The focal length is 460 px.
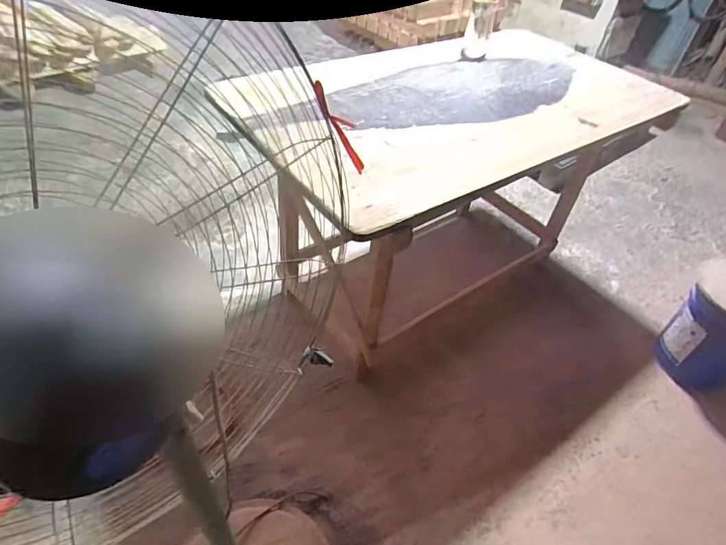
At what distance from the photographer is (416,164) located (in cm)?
108.6

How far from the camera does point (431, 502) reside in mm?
1327

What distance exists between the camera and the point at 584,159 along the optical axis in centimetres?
183.0

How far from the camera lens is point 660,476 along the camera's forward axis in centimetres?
146.2

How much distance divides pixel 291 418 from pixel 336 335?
1.104ft

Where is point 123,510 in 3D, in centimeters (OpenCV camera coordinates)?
(-63.9, 63.6, 122.3)

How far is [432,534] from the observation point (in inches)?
50.30

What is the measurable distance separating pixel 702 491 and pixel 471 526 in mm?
769

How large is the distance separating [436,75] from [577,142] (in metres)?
0.501

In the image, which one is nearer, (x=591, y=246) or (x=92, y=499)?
(x=92, y=499)

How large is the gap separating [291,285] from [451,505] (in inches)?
32.26

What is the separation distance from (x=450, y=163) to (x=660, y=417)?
1191 millimetres

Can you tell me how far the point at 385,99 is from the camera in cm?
131.5

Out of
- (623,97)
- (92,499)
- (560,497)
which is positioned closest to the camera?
(92,499)

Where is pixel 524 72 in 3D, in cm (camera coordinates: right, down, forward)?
(55.4, -68.6, 156.8)

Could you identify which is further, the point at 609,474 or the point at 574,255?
the point at 574,255

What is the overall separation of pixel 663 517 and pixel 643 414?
0.315 metres

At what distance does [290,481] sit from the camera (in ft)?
5.114

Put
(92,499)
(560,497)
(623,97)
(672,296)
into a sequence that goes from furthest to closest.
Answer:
(672,296) > (623,97) > (560,497) > (92,499)

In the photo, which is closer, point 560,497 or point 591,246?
point 560,497

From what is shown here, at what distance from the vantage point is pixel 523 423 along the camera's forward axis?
1601 millimetres

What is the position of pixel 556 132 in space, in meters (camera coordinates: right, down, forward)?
(0.528, -0.380, 1.245)

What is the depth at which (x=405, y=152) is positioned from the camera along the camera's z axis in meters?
1.121
